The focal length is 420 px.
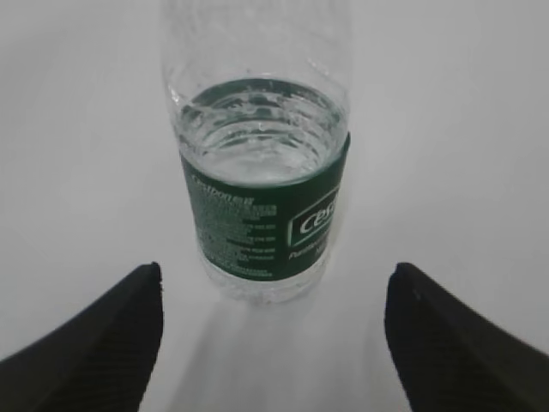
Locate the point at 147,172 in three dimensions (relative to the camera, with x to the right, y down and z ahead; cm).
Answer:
(-7.5, -1.1, 24.4)

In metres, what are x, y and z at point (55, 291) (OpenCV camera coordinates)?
(-0.100, 0.045, 0.192)

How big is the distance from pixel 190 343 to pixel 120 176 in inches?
4.34

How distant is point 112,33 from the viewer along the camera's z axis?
0.350 metres

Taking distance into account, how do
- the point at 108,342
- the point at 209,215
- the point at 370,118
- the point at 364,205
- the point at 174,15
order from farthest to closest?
the point at 174,15 > the point at 370,118 > the point at 364,205 > the point at 209,215 > the point at 108,342

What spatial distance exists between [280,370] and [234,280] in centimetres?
4.0

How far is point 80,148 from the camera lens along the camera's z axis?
0.841 ft

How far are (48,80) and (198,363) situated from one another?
0.240m

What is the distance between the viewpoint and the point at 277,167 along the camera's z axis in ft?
0.423

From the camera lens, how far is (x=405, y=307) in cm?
10.3

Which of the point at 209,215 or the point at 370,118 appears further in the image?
the point at 370,118

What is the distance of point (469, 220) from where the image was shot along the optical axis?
0.221m

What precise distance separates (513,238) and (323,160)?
13.3cm

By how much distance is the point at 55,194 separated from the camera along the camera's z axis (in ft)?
0.760

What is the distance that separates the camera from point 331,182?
5.70 inches

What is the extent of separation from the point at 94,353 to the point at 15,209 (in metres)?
0.183

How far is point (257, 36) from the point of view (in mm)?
348

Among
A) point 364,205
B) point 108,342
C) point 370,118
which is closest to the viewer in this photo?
point 108,342

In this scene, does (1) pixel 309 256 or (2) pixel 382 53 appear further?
(2) pixel 382 53

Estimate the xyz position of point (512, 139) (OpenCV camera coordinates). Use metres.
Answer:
(0.147, -0.032, 0.264)

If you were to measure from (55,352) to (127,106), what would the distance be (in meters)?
0.235

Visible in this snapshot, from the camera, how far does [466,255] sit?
0.206m
